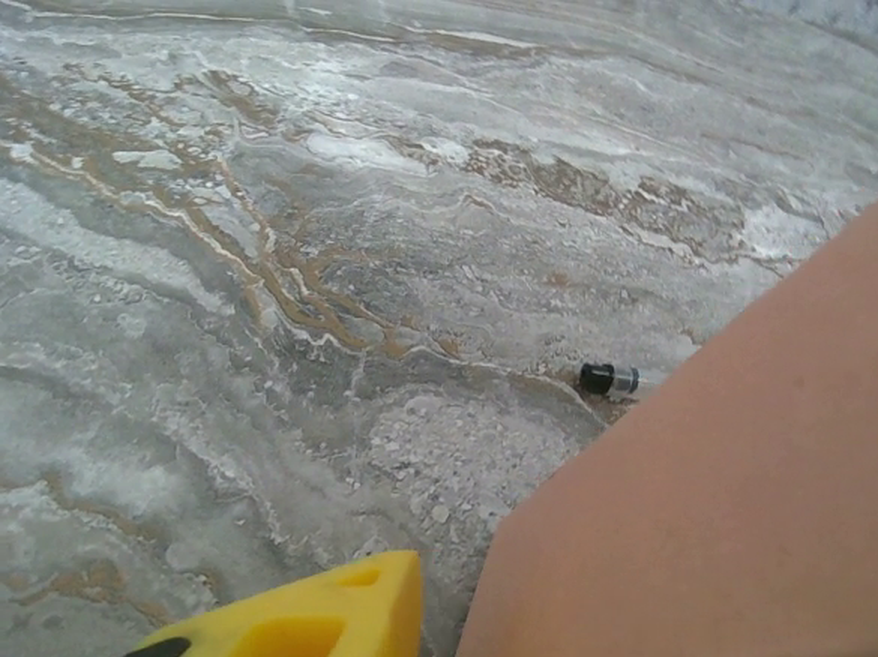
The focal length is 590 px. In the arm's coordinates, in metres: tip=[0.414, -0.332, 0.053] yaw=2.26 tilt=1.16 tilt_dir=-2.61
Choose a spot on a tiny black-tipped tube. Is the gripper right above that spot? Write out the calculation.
Tiny black-tipped tube: pixel (611, 381)
Going straight down, the gripper lands at: (456, 619)
Offset right in the image: about 0.043 m
Offset up in the image: about 0.066 m
Image right, in the arm's axes = (cos(yaw), sin(yaw)) = (cos(2.26), sin(2.26)) = (-0.636, 0.772)
Image up, in the arm's axes = (-sin(yaw), cos(yaw)) = (-0.772, -0.636)
Move = offset right * image right + offset up * image up = 0.043 * (-0.636, 0.772) + 0.066 * (-0.772, -0.636) = (-0.078, -0.009) m
Goal = tip + move = (0.414, -0.332) + (-0.078, -0.009) = (0.336, -0.341) m
Length of the move = sqrt((-0.078)^2 + (-0.009)^2) = 0.079 m
Lined up (within 0.02 m)? 0.079 >= 0.02, so no
